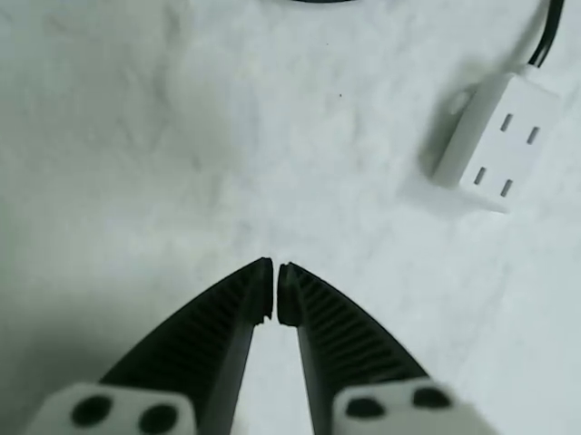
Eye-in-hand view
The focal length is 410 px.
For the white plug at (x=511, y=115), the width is 3.2 centimetres.
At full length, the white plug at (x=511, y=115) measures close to 6.1 centimetres.
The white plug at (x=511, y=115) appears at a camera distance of 15.5 centimetres.
